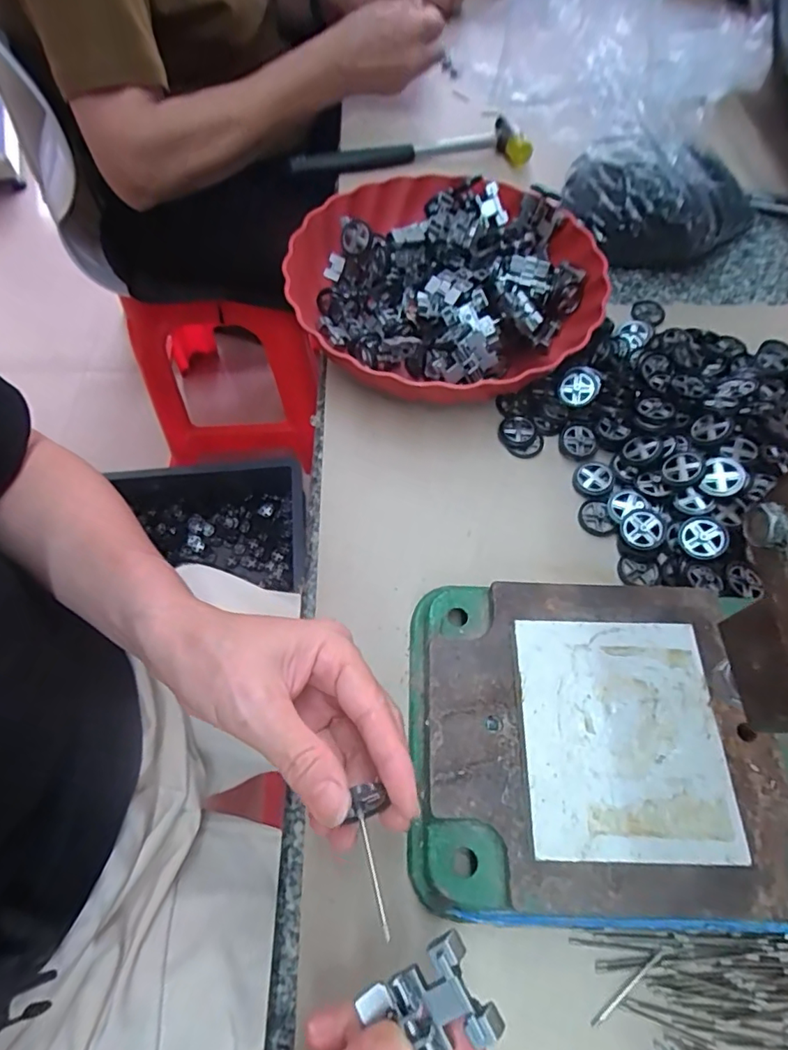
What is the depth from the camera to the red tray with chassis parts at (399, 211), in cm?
43.2
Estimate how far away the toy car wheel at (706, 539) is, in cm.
34.2
